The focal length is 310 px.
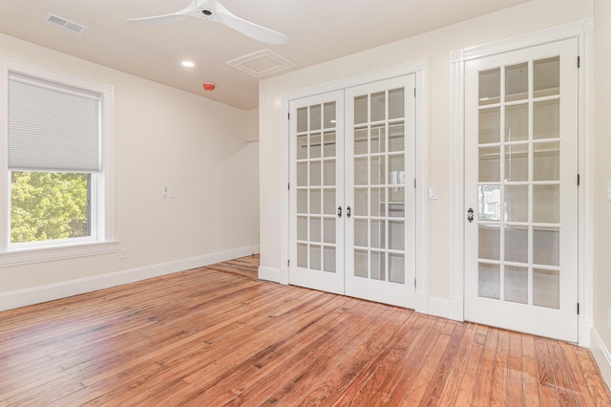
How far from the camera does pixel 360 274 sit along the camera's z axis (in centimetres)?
348

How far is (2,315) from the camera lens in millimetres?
2967

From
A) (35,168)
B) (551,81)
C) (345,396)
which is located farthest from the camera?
(35,168)

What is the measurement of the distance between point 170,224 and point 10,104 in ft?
7.20

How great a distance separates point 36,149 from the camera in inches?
131

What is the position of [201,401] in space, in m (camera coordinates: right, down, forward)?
(-0.57, 1.10, 1.72)

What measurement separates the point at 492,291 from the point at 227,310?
2475 mm

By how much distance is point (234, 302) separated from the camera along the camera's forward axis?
3371 millimetres

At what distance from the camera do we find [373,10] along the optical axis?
2682 mm

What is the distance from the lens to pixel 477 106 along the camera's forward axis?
276 centimetres

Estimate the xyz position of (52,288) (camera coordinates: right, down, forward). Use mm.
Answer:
(-2788, 929, 3418)

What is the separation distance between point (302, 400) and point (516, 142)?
2568 mm

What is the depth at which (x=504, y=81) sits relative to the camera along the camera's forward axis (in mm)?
2674

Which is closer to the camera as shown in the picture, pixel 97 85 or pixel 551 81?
pixel 551 81

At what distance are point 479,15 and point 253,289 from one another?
3646 millimetres

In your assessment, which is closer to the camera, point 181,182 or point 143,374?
point 143,374

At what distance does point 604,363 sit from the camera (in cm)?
195

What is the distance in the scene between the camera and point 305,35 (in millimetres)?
3092

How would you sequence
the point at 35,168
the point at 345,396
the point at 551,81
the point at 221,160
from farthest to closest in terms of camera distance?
the point at 221,160 > the point at 35,168 > the point at 551,81 > the point at 345,396

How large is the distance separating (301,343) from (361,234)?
145 centimetres

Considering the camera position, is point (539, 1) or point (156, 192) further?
point (156, 192)

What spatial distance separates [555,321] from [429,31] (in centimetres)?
276

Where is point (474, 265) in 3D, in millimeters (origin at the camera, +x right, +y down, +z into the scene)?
(1509, 551, 2783)
